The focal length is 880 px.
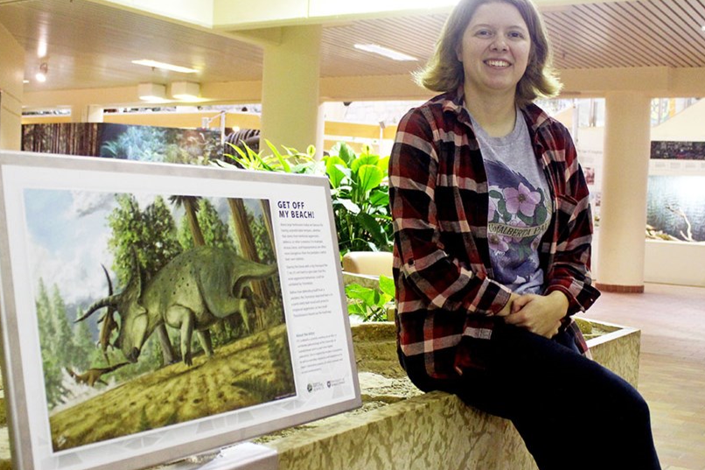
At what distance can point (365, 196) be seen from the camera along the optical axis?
17.4 ft

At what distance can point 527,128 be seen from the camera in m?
2.45

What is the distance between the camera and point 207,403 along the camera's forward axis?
1406 millimetres

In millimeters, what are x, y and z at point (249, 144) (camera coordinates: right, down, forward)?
(-1591, -1394, 13543)

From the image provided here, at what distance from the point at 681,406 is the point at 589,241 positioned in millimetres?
3361

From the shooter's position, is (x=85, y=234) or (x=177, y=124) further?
(x=177, y=124)

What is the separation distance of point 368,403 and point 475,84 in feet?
3.10

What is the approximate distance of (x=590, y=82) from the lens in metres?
13.8

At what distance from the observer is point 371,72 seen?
51.0ft

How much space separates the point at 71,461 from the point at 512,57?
1.61m

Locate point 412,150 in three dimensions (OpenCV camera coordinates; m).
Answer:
(0.15, -0.21, 2.22)

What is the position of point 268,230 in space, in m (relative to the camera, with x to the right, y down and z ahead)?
(-0.15, -0.01, 1.60)

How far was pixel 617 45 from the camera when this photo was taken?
1175 cm

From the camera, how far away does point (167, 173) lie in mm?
1419

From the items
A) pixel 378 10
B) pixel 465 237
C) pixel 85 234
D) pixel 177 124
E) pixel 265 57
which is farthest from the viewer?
pixel 177 124

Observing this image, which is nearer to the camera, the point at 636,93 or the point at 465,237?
the point at 465,237

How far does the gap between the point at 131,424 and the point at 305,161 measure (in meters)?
5.98

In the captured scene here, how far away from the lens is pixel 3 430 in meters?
1.94

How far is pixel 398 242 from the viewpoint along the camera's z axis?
2186 millimetres

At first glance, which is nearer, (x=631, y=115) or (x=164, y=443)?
(x=164, y=443)

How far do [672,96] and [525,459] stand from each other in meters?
12.2

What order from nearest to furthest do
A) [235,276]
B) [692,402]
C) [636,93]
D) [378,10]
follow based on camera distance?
[235,276] < [692,402] < [378,10] < [636,93]

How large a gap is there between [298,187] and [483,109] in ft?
2.89
